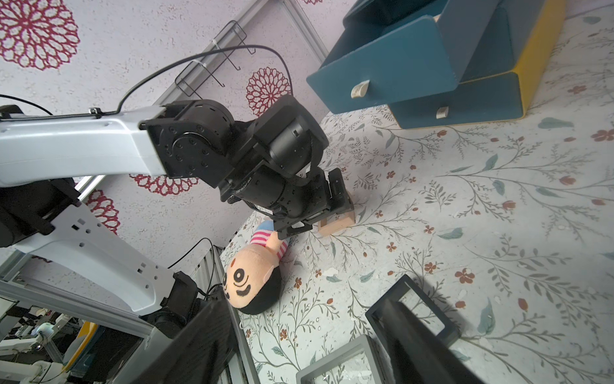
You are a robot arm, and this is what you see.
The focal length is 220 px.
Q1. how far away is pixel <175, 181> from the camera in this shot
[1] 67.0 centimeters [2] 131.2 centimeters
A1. 1

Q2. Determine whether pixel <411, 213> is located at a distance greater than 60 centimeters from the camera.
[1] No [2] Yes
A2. 1

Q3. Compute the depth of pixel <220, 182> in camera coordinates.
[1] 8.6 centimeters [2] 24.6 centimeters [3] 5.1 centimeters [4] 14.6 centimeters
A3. 2

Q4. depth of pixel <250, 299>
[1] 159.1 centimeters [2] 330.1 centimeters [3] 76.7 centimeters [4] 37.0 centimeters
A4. 4

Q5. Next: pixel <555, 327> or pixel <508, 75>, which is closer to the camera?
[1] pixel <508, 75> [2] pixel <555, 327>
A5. 2

